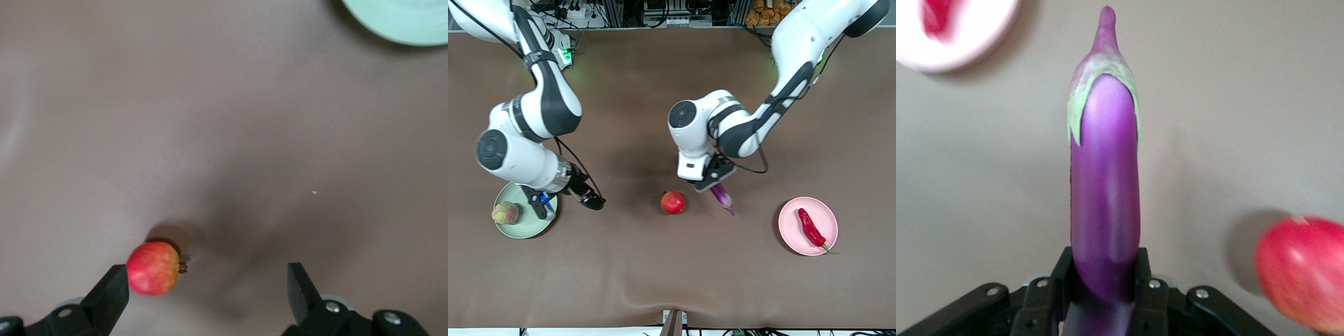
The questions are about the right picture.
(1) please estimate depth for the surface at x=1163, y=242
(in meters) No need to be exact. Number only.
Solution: 0.26
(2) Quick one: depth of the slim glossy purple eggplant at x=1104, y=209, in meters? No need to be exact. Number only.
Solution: 0.12
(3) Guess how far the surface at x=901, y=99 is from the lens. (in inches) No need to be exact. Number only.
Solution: 13
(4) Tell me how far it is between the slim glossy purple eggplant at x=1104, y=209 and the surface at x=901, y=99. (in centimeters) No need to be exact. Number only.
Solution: 36
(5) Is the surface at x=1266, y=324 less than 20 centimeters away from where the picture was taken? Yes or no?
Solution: No
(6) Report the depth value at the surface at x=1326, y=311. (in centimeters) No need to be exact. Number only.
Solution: 18
